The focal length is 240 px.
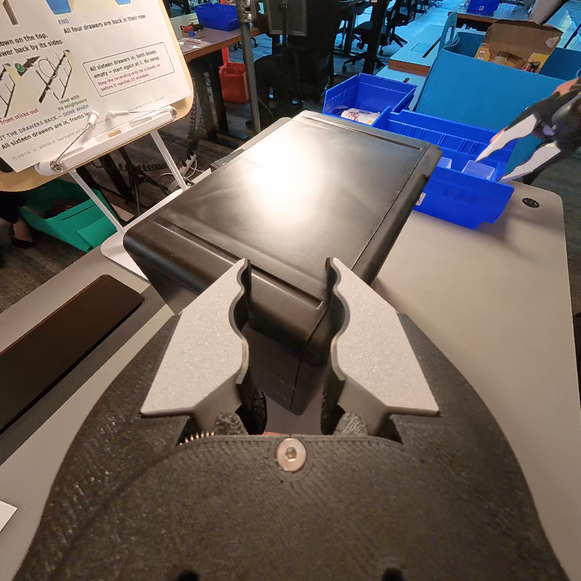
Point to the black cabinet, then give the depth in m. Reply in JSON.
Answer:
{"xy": [298, 188], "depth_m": 0.197}

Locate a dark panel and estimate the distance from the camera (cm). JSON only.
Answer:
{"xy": [63, 330], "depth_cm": 35.0}

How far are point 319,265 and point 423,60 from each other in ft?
5.93

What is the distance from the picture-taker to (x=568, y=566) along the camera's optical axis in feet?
0.76

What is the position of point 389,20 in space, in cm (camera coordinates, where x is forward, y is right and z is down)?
(331.5, 134.8, -366.9)

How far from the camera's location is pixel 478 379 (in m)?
0.33

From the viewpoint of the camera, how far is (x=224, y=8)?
172.7 cm

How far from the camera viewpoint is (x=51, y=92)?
0.941ft

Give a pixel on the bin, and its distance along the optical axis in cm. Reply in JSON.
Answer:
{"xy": [456, 195], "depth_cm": 46.0}

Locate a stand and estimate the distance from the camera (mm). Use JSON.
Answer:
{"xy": [109, 140], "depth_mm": 335}

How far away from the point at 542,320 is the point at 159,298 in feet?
1.98

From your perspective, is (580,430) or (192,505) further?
(580,430)

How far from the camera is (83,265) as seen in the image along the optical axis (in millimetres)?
418

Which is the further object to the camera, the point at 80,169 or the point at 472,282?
the point at 80,169

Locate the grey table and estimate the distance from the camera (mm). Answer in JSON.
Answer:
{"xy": [471, 314], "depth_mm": 385}

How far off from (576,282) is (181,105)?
2276 millimetres

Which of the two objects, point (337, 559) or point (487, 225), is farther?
point (487, 225)

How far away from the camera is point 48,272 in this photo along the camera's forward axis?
140.3cm

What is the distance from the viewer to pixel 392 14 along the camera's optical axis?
3362mm

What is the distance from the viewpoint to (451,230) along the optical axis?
1.622 feet

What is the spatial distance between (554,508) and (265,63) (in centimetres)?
281.8

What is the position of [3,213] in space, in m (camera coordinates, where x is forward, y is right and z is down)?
(1.399, -1.647, -0.442)
